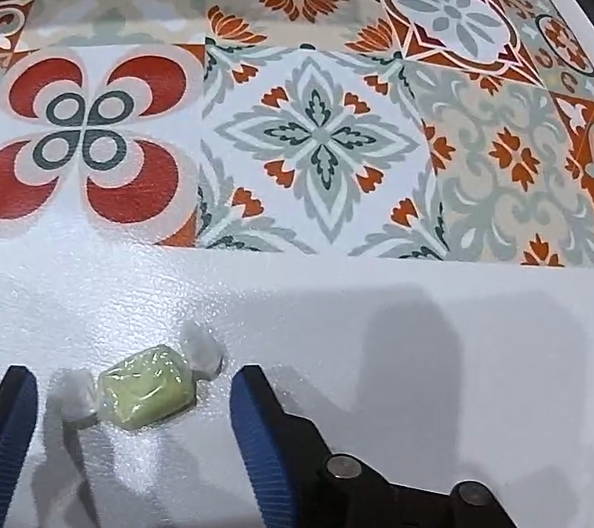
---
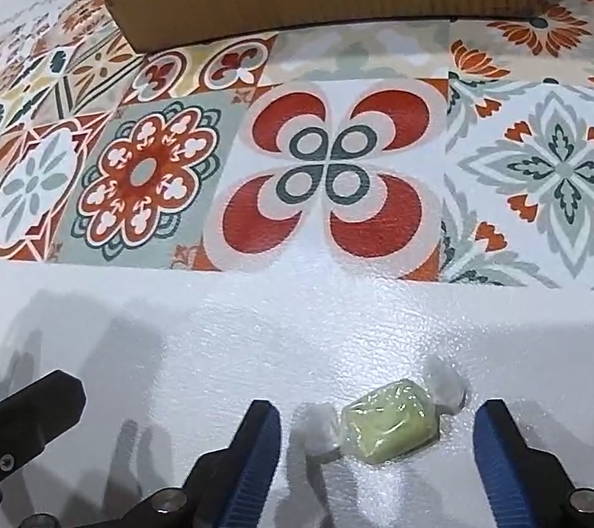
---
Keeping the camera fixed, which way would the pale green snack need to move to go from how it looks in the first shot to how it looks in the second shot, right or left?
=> right
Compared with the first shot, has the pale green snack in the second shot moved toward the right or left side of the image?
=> right
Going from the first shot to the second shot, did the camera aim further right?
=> no
